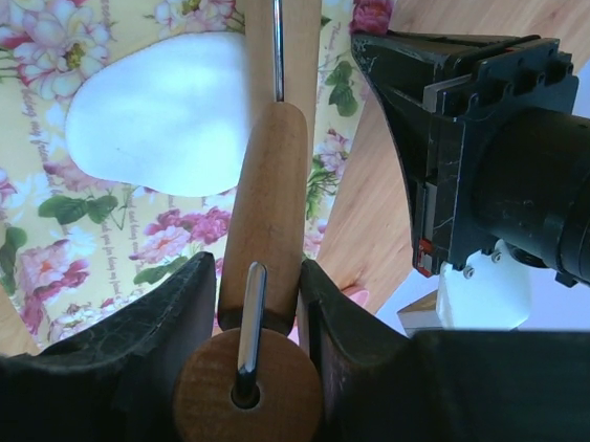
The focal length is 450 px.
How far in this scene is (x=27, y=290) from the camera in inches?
8.92

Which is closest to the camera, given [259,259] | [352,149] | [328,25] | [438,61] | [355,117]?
[259,259]

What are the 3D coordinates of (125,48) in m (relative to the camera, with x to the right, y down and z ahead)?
(-0.068, -0.069, 0.175)

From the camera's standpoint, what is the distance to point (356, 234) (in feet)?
1.48

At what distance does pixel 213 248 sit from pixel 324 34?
157mm

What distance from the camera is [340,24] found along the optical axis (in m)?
0.23

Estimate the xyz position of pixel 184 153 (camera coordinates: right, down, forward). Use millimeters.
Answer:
(-57, -35, 230)

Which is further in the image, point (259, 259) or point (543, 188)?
point (543, 188)

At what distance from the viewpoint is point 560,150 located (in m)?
0.16

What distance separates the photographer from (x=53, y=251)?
227 millimetres

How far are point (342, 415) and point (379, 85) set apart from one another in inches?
8.02

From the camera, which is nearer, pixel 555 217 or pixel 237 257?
pixel 237 257

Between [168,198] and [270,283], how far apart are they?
0.14m

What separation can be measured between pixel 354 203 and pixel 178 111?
223 mm

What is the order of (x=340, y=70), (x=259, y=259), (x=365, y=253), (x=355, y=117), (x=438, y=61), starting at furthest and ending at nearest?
(x=365, y=253), (x=355, y=117), (x=340, y=70), (x=438, y=61), (x=259, y=259)

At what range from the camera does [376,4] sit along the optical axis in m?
0.24

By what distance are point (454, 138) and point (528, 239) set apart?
4.8cm

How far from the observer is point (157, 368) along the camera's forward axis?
82mm

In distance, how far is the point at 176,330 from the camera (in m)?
0.09

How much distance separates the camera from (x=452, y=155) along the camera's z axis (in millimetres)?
180

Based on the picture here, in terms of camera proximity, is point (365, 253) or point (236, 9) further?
point (365, 253)

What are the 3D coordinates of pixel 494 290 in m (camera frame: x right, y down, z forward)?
(0.099, 0.035, 0.231)
